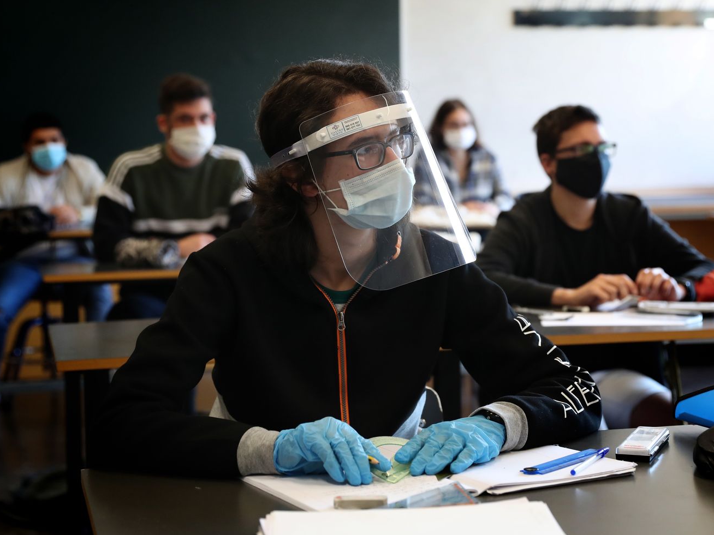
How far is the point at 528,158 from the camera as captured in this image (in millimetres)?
6001

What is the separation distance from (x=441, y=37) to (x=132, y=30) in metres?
2.04

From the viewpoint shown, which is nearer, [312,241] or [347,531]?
[347,531]

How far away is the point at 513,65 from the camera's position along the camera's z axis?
595cm

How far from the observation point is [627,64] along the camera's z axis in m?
6.11

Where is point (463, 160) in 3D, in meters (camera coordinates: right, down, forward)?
(0.65, -0.66, 5.24)

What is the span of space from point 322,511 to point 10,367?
3.95 meters

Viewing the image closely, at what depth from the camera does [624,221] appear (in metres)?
2.60

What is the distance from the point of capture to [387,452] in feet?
3.72

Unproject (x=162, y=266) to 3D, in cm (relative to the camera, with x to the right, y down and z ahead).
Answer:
(-70, 0, 309)

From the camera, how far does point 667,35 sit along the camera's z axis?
6.15 metres

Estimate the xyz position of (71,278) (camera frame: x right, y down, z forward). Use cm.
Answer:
(-98, 4, 292)

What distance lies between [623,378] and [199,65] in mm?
4016

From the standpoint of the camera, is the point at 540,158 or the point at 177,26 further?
the point at 177,26

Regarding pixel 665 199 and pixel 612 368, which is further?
pixel 665 199

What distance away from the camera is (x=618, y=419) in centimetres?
211

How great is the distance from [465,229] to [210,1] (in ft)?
15.0

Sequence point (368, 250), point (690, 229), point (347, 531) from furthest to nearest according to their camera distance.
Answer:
point (690, 229)
point (368, 250)
point (347, 531)

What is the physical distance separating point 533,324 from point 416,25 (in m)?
4.09

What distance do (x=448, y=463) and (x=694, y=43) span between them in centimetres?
590

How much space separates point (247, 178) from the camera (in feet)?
5.21

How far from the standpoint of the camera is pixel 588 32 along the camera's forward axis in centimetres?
606

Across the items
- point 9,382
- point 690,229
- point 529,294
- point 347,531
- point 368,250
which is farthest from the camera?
point 690,229
